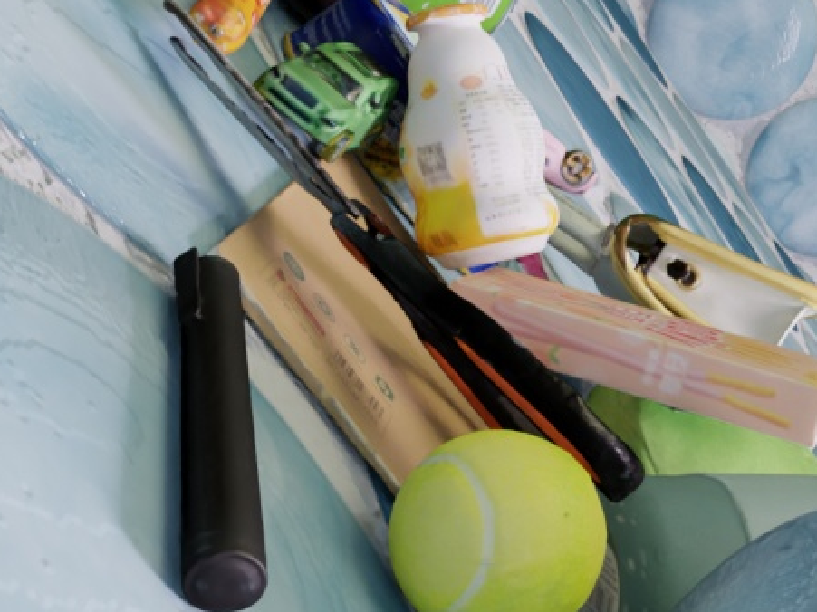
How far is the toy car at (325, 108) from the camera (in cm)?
67.6
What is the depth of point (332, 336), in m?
0.623
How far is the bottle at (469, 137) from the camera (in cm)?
70.4
